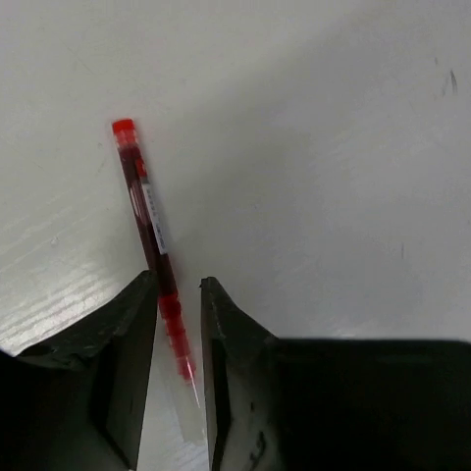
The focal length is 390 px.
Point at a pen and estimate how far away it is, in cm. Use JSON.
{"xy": [124, 128], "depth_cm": 16.1}
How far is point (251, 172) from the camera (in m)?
0.169
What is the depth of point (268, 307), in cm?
17.2
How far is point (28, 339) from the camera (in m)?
0.164
